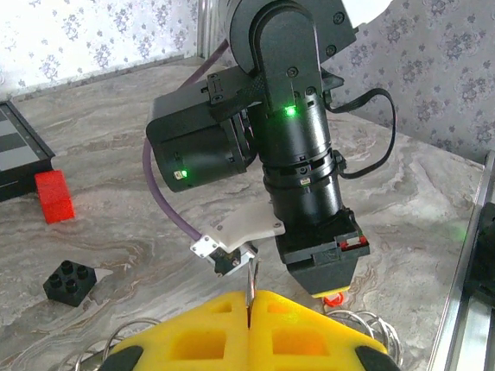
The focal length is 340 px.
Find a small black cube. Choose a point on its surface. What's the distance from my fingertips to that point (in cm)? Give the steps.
Where the fingertips would meet: pixel (247, 312), depth ≈ 9.3 cm
Small black cube: pixel (70, 283), depth ≈ 30.1 cm
Forward = object depth - fingertip depth = 30.1 - 9.3 = 20.8 cm
Right of the fingertips ≈ -15.5 cm
Down from the fingertips ≈ 5.3 cm
Distance = √(forward² + right² + down²) = √(20.8² + (-15.5)² + 5.3²) = 26.5 cm
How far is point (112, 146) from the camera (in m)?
0.514
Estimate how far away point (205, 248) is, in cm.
27.5
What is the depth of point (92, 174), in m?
0.455
